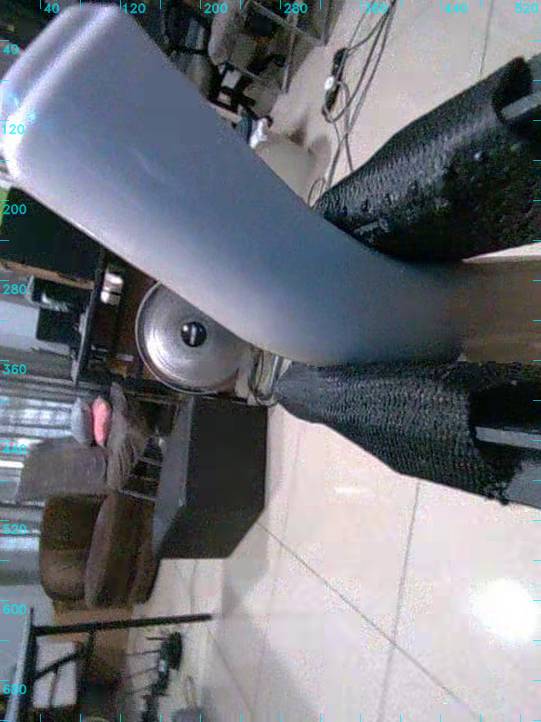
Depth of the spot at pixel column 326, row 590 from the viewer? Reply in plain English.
It's 43.4 inches away.
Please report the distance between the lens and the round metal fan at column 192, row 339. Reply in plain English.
It's about 57.9 inches away.
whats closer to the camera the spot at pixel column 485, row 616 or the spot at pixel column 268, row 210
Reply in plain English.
It's the spot at pixel column 268, row 210.
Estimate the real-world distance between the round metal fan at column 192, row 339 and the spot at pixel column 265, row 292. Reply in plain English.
Estimated: 56.2 inches.
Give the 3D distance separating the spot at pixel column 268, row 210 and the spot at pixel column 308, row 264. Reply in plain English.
Around 0.4 inches, point to point.
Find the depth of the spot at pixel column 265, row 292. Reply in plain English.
That's 2.6 inches.
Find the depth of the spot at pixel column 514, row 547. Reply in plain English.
The camera is 28.0 inches from the spot at pixel column 514, row 547.
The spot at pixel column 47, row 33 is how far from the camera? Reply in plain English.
Approximately 2.5 inches.
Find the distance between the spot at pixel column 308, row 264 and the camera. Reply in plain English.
Somewhere near 2.5 inches.
